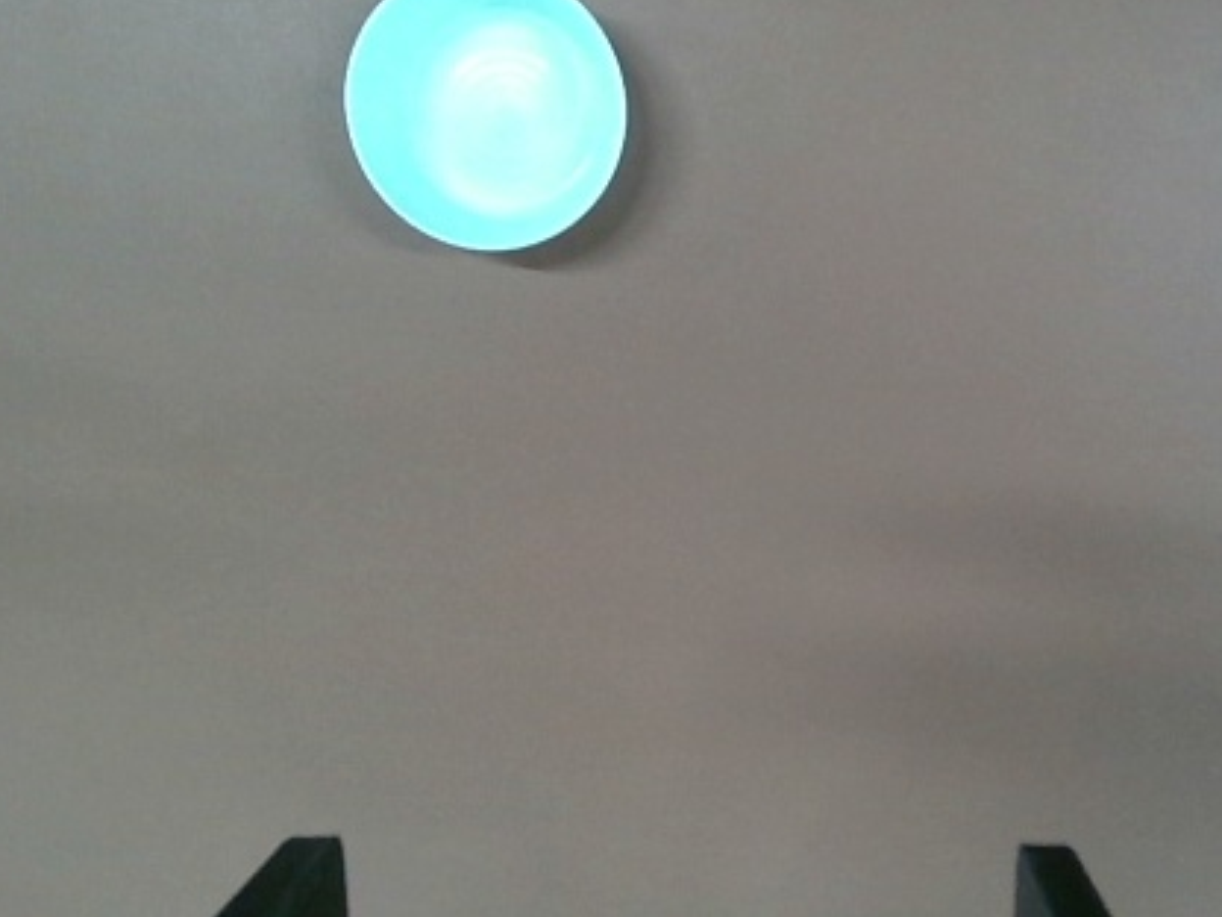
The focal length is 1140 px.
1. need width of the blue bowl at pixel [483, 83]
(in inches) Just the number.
5
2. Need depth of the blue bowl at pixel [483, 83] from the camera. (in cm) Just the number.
52
